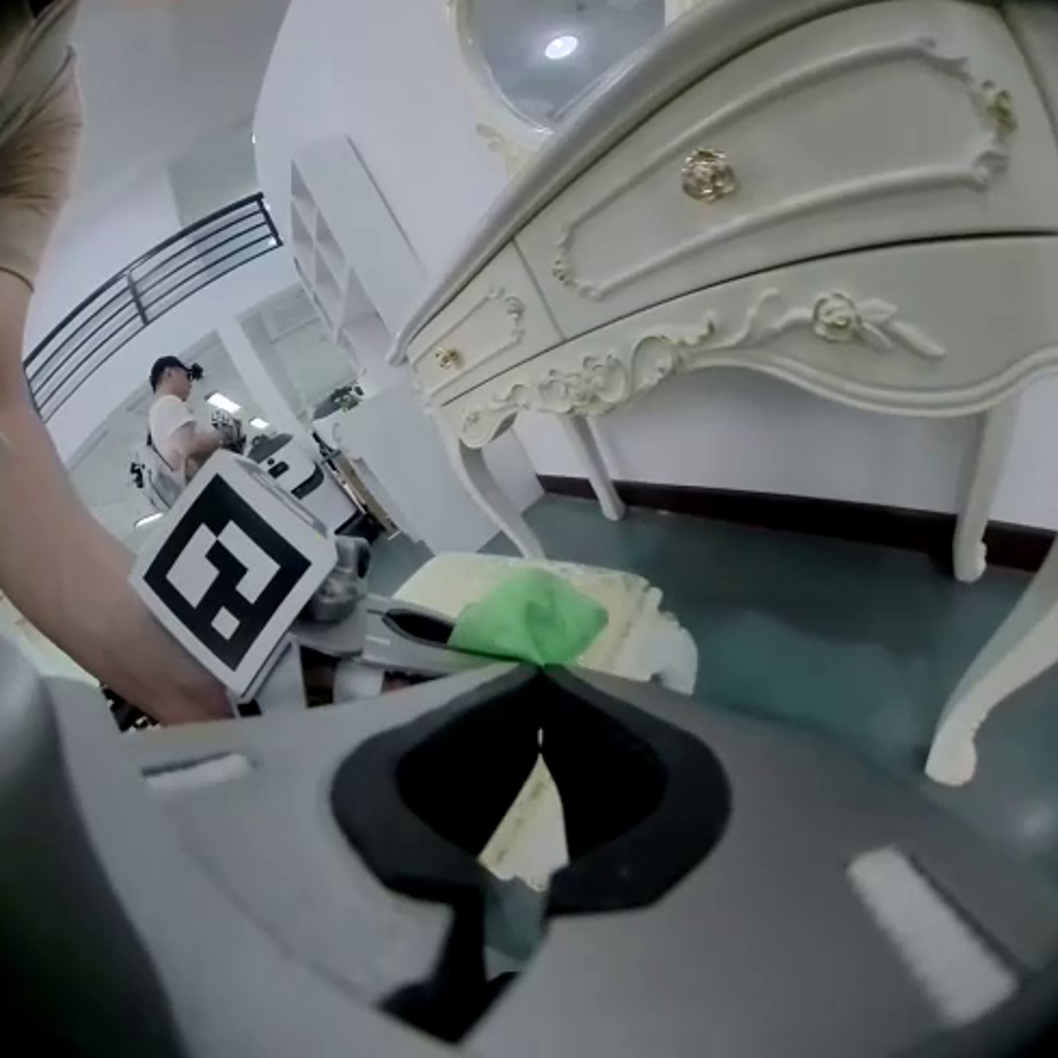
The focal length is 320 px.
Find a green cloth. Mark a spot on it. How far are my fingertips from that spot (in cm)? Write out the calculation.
Where the fingertips would meet: pixel (519, 652), depth ≈ 10.7 cm
Green cloth: pixel (536, 618), depth ≈ 18.6 cm
Forward = object depth − fingertip depth = 18.6 − 10.7 = 7.9 cm
Right of the fingertips ≈ 0.5 cm
Down from the fingertips ≈ 1.8 cm
Straight-line distance = √(forward² + right² + down²) = √(7.9² + 0.5² + 1.8²) = 8.1 cm
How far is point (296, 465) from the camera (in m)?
2.20
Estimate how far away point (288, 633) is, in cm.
9.3
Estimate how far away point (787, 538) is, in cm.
69.3
